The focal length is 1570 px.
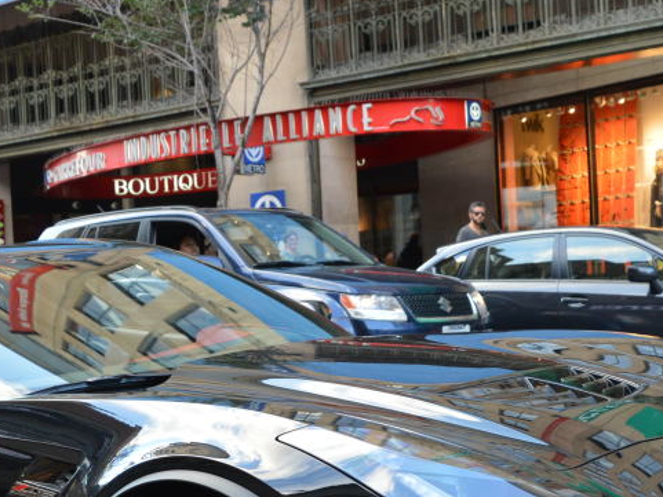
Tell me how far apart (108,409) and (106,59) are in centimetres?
2242

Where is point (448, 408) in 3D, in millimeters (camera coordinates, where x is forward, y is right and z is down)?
(3754, 280, 383)

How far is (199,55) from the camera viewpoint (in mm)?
20103

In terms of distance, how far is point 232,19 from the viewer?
2277 centimetres

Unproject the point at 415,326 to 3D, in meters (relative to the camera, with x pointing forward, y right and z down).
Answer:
(12.32, 0.66, 0.62)

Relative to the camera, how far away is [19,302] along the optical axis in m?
4.61

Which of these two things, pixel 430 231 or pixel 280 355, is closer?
pixel 280 355

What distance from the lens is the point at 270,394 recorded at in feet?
12.6

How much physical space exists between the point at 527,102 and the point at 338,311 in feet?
33.2

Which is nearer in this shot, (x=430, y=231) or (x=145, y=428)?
(x=145, y=428)

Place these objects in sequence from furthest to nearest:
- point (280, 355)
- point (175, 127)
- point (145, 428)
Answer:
point (175, 127) > point (280, 355) > point (145, 428)

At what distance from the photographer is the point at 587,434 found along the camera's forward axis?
12.1ft

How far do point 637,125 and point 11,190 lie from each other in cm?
1313

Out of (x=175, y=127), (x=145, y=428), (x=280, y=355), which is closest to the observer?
(x=145, y=428)

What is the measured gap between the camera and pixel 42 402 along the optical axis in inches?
157

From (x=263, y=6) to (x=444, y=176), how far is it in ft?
13.7

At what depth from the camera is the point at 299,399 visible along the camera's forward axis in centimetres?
379

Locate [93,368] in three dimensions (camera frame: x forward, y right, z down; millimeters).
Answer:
(4306, -661, 332)

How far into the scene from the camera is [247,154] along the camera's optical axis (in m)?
21.7

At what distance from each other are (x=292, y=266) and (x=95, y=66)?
44.9 ft

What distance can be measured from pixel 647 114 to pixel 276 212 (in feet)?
25.9

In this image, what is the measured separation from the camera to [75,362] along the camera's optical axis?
14.2 feet
